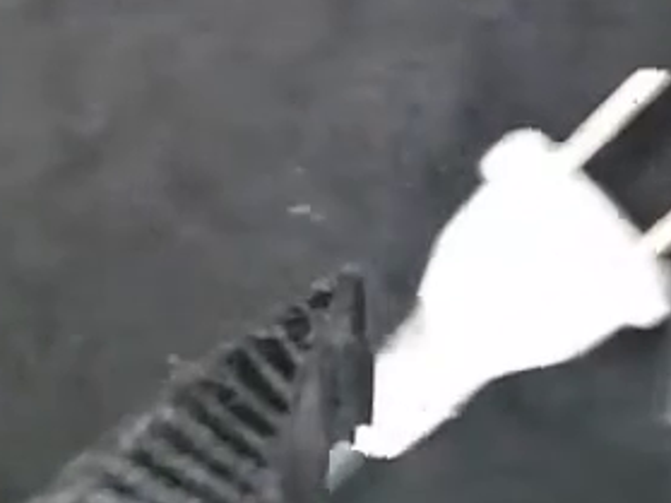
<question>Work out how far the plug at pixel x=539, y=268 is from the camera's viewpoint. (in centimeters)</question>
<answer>Maybe 11.6 cm.</answer>
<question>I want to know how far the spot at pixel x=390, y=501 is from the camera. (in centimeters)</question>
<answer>It's 13.4 cm away.</answer>
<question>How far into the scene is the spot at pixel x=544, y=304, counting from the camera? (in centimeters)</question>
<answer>11.7 cm or so.</answer>
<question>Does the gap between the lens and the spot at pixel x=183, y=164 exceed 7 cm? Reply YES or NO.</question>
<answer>YES</answer>
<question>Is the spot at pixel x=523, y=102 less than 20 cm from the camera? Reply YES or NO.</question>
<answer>YES</answer>
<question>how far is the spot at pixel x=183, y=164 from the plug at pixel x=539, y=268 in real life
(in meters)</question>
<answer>It's about 0.045 m.</answer>
